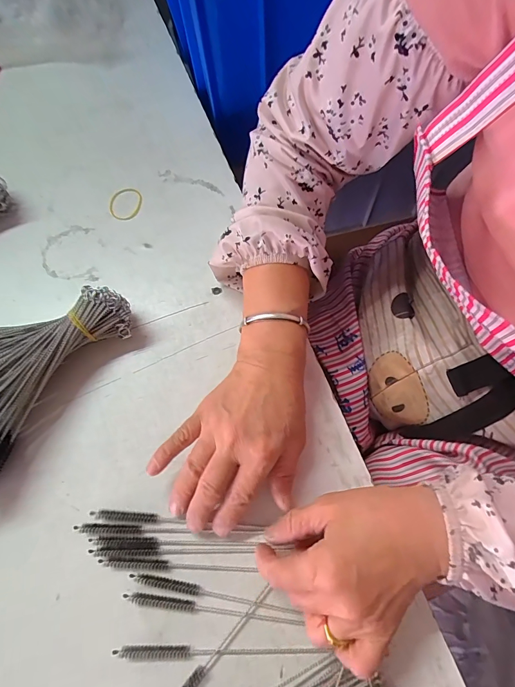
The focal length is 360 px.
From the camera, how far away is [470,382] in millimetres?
308

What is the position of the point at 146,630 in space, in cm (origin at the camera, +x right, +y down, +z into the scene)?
(-8.2, 21.1, 26.4)

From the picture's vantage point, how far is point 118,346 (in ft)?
1.141

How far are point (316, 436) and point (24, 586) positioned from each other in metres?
0.257

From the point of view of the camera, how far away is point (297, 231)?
287 mm

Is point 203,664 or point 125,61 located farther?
point 125,61

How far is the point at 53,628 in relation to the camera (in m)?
0.267

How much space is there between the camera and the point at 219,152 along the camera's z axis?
0.436m

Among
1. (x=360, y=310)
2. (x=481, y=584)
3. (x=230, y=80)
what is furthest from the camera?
(x=230, y=80)

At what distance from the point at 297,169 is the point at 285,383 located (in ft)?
0.555

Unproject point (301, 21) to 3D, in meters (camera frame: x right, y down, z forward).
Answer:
(0.049, -0.355, 0.397)

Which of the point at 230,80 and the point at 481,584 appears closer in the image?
the point at 481,584

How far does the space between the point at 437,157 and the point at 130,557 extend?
0.349 metres

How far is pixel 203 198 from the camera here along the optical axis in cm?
41.8

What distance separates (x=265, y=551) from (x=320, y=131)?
31.0cm

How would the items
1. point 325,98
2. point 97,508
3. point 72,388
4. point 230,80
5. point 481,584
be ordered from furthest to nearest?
1. point 230,80
2. point 72,388
3. point 97,508
4. point 325,98
5. point 481,584

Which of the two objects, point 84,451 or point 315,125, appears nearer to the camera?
point 315,125

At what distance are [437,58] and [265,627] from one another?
1.275 ft

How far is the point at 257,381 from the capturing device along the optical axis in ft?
0.912

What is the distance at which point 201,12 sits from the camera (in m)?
0.361

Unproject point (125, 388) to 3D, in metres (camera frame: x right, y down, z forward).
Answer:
(-0.123, 0.042, 0.334)

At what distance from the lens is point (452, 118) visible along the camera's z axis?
196 millimetres

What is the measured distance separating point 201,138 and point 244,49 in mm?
124
